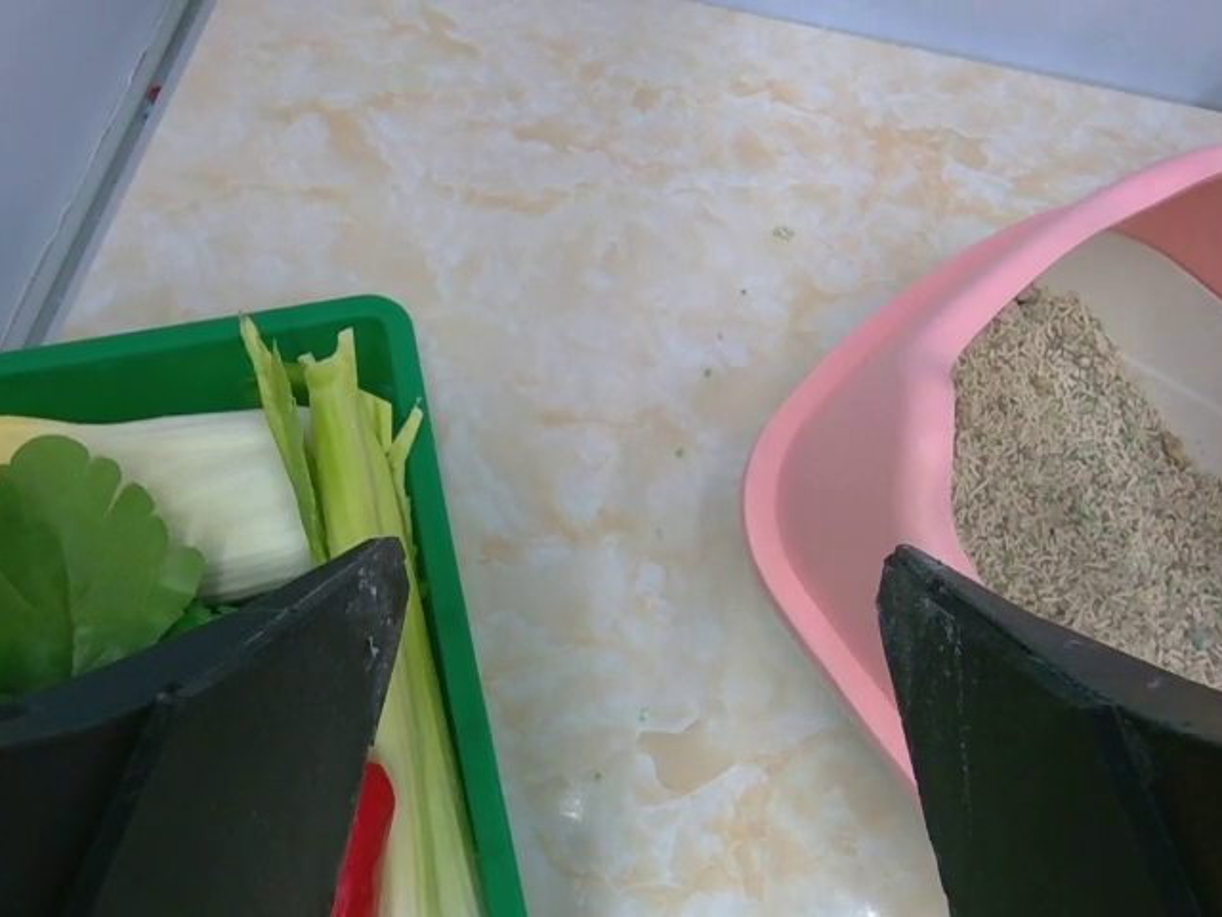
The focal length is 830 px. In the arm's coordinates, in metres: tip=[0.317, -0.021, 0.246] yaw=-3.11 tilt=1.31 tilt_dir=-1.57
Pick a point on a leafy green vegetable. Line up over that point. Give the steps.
Leafy green vegetable: at (21, 577)
Going straight down, the gripper lands at: (568, 725)
Gap right in the image ≈ -0.169 m
Gap up in the image ≈ 0.024 m
Image right, in the arm's axes = (cos(yaw), sin(yaw)) = (cos(-3.11), sin(-3.11)) = (-1.000, -0.032)
Image up, in the arm's axes = (-sin(yaw), cos(yaw)) = (0.032, -1.000)
Move = gap right * image right + gap up * image up = -0.169 * (-1.000, -0.032) + 0.024 * (0.032, -1.000) = (0.170, -0.019) m
Target = tip + move = (0.317, -0.021) + (0.170, -0.019) = (0.487, -0.040) m
Length of the move = sqrt(0.170^2 + (-0.019)^2) = 0.171 m
Already lined up (within 0.02 m)? 0.171 >= 0.02, so no
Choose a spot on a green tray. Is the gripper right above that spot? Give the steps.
Green tray: at (167, 371)
Going straight down, the gripper lands at: (568, 725)
Gap right in the image ≈ -0.174 m
Gap up in the image ≈ 0.131 m
Image right, in the arm's axes = (cos(yaw), sin(yaw)) = (cos(-3.11), sin(-3.11)) = (-1.000, -0.032)
Image up, in the arm's axes = (-sin(yaw), cos(yaw)) = (0.032, -1.000)
Move = gap right * image right + gap up * image up = -0.174 * (-1.000, -0.032) + 0.131 * (0.032, -1.000) = (0.178, -0.125) m
Target = tip + move = (0.317, -0.021) + (0.178, -0.125) = (0.495, -0.146) m
Length of the move = sqrt(0.178^2 + (-0.125)^2) = 0.218 m
Lined up (within 0.02 m)? 0.218 >= 0.02, so no
